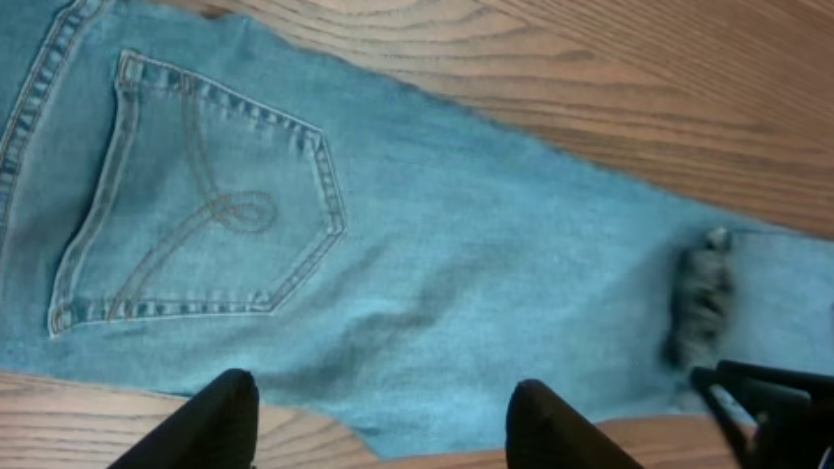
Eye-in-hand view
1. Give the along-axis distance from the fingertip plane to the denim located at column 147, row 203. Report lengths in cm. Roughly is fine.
19
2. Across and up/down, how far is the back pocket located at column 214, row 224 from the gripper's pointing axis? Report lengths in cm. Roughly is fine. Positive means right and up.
-9, -8
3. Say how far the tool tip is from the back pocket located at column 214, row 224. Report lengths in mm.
235
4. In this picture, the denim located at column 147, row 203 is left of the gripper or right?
left
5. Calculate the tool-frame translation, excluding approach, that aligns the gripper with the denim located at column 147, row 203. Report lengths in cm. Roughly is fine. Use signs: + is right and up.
-12, -6
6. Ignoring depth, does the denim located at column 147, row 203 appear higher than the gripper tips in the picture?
yes
